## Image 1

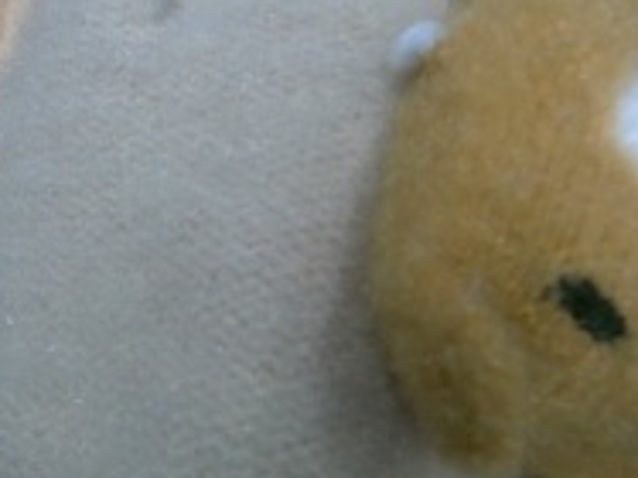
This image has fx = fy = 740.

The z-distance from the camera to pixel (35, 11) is 4.4 inches.
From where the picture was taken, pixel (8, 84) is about 3.9 inches away.
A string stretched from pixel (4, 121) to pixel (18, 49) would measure 0.7 inches.
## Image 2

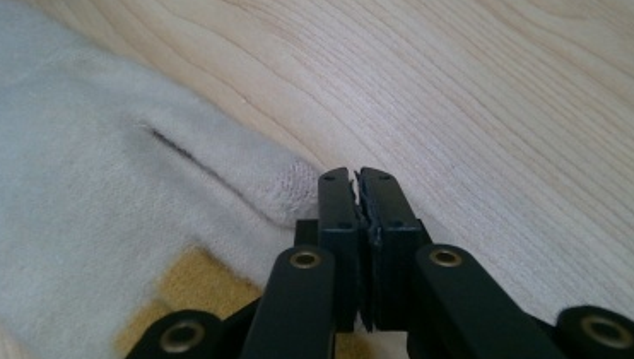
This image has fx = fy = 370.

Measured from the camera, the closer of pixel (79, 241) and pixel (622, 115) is pixel (79, 241).
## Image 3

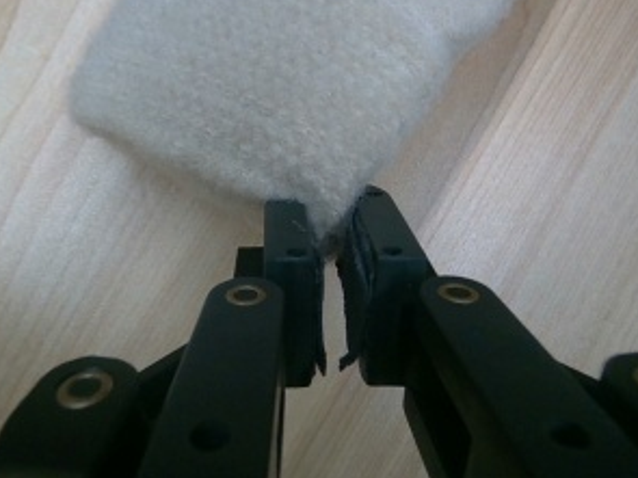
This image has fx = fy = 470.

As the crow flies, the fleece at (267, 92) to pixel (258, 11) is 0.7 inches.
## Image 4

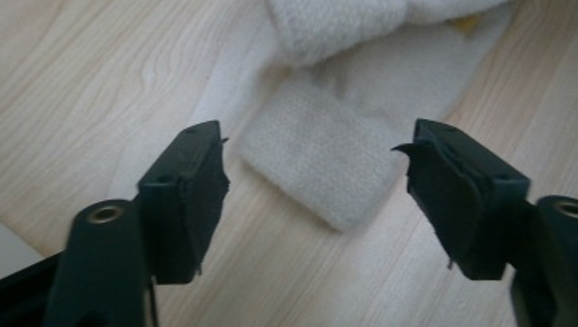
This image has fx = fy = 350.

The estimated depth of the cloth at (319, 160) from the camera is 6.7 inches.
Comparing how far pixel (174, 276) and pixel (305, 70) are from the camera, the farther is pixel (305, 70).
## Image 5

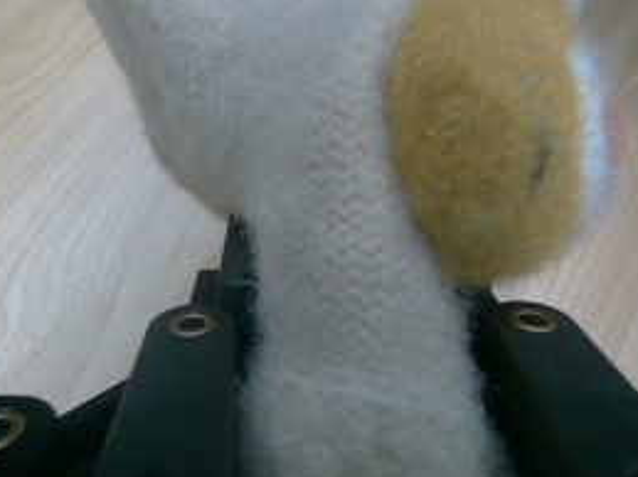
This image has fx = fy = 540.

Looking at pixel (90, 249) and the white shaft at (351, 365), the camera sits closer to the white shaft at (351, 365).
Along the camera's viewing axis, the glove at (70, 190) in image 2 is 3.6 inches out.
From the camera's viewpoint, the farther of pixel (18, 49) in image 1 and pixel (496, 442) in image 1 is pixel (18, 49) in image 1.
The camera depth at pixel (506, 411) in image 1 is 2.8 inches.
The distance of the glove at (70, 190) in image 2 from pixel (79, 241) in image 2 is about 0.5 inches.
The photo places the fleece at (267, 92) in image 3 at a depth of 4.1 inches.
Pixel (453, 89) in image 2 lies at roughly 5.3 inches from the camera.
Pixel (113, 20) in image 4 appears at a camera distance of 8.3 inches.
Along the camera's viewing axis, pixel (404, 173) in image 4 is 7.5 inches out.
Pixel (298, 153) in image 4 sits 6.7 inches from the camera.
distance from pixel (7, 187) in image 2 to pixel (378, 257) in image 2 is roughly 4.4 inches
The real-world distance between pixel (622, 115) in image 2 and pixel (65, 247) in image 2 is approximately 6.8 inches.
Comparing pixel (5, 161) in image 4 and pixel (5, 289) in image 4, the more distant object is pixel (5, 161) in image 4.
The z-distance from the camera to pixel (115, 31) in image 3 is 4.3 inches.
